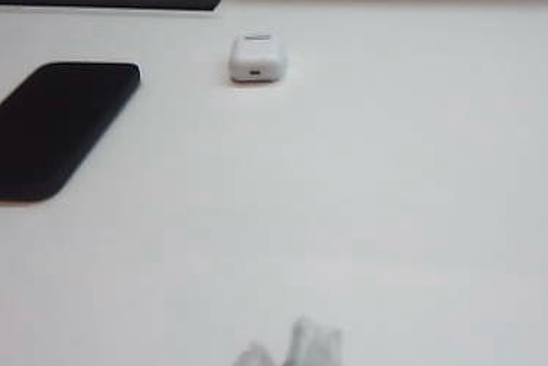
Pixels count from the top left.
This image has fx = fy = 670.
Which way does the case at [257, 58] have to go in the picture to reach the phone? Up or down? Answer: down
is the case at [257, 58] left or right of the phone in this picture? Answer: right
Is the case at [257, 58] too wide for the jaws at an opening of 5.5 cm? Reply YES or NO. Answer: NO
